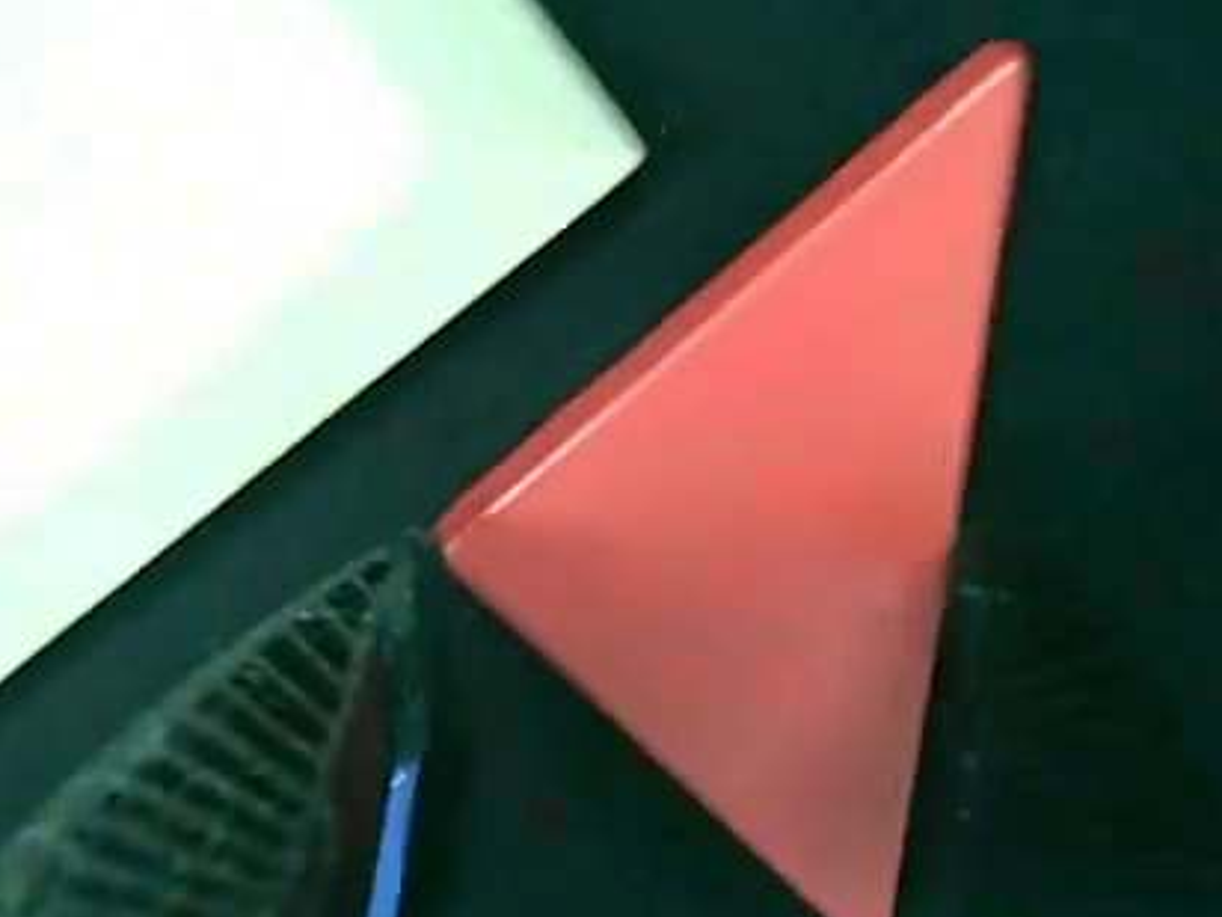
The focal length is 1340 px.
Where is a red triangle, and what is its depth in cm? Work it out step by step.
Location: (722, 538)
Opposite edges: (540, 430), (958, 500)
Size in pixels = sqrt((958 - 540)**2 + (500 - 430)**2) = 424 px
True size ~ 4.2 cm
Distance = focal length * true size / size in pixels = 1340 * 4.2 / 424 = 13.3 cm
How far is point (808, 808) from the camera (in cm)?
14.4
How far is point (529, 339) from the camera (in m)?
0.13
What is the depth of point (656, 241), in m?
0.13
